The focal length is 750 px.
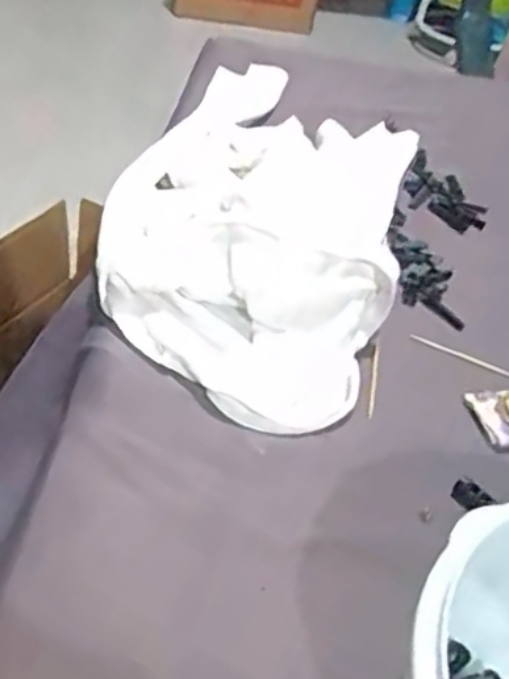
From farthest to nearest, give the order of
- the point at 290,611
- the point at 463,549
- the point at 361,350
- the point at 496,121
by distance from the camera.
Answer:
the point at 496,121, the point at 361,350, the point at 290,611, the point at 463,549

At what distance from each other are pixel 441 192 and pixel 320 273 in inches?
7.44

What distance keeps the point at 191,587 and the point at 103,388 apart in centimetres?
11.8

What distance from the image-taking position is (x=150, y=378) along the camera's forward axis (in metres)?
0.386

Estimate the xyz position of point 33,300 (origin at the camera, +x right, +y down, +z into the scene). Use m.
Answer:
(-0.268, -0.046, 0.879)

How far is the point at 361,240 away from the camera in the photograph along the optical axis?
0.425 metres

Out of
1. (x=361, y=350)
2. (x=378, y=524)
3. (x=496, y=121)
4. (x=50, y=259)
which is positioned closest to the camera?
(x=378, y=524)

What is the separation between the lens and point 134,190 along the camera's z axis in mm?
476

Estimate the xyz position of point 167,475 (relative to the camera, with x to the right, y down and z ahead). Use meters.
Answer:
(-0.041, 0.063, 0.341)

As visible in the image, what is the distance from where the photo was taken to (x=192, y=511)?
1.080 feet

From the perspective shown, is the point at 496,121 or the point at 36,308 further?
the point at 36,308

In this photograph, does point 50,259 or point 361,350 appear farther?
point 50,259

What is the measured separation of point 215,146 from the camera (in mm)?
525

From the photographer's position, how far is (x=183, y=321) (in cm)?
40.2

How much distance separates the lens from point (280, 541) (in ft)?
1.071

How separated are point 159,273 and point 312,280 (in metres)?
0.084

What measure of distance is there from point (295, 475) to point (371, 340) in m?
0.111

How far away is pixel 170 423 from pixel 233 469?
0.039 metres

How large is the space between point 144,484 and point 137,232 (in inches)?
6.71

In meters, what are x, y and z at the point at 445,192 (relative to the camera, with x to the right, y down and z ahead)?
(0.132, -0.103, 0.562)

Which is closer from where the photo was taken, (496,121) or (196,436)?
(196,436)

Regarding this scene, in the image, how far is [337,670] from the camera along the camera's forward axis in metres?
0.286

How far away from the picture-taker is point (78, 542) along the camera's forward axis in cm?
30.7
